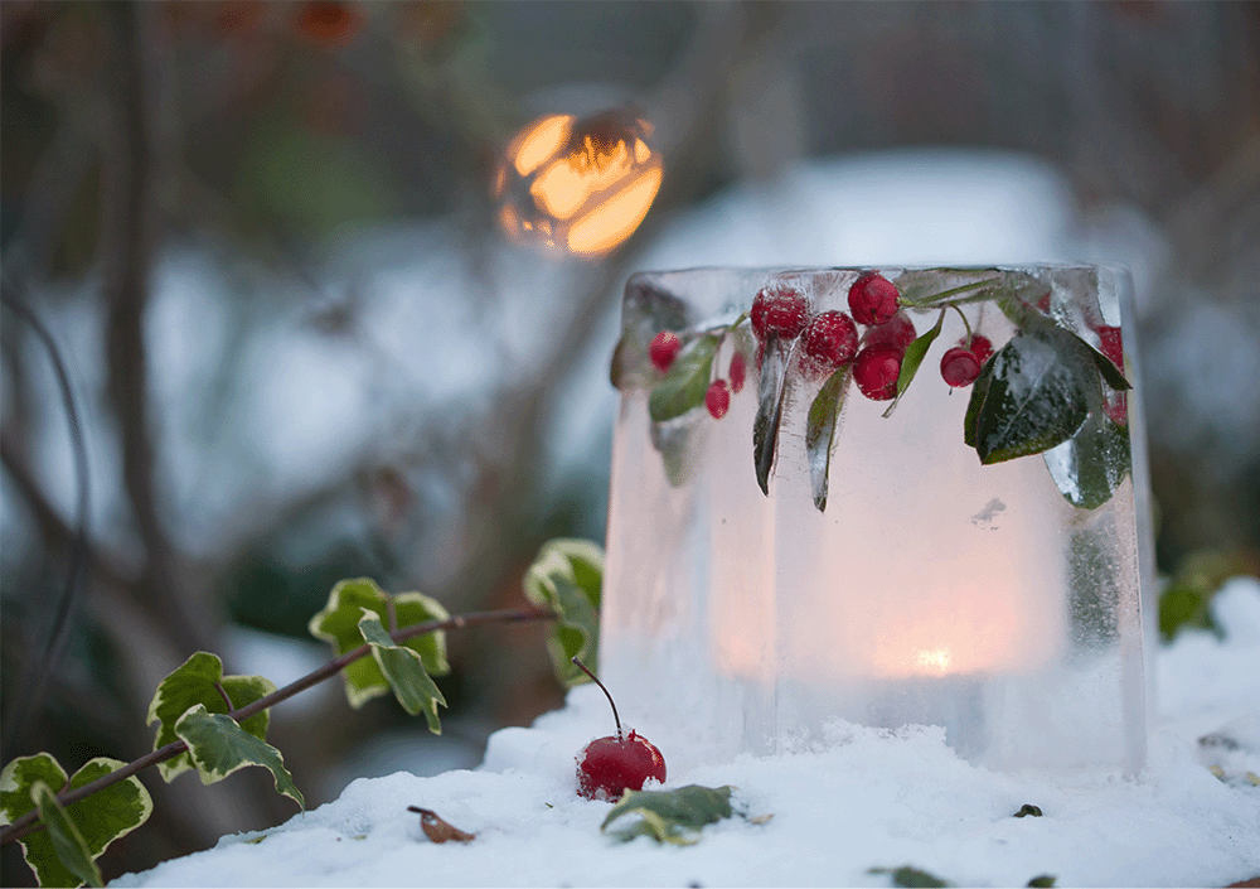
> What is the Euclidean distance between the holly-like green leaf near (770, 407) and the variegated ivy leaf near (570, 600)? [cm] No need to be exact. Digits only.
10
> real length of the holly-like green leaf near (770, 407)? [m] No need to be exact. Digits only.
0.03
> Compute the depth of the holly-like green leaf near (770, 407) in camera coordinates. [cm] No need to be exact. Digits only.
31
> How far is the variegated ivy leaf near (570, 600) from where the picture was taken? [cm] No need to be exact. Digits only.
38
